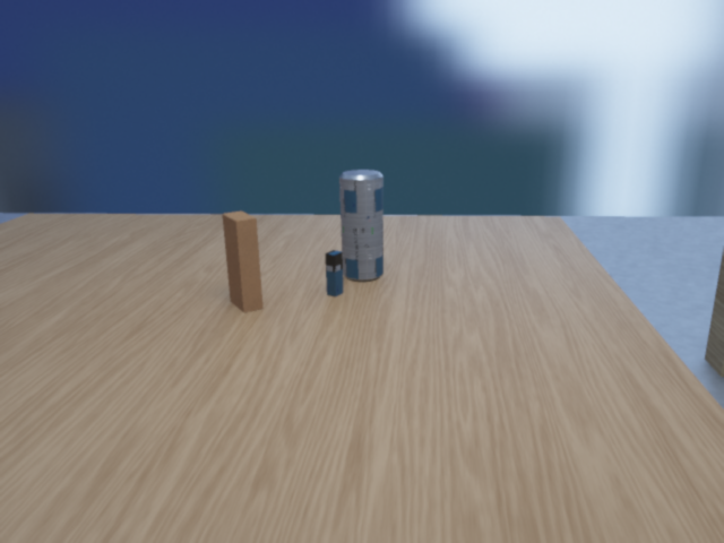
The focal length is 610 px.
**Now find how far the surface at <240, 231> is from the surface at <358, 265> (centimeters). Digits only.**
17

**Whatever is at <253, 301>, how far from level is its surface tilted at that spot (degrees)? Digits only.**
90

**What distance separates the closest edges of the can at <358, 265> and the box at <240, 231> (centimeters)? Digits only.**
13

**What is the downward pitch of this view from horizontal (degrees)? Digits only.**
18

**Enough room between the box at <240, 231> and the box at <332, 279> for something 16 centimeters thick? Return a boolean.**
False

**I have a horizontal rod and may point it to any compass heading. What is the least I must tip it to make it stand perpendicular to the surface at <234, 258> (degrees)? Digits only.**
0

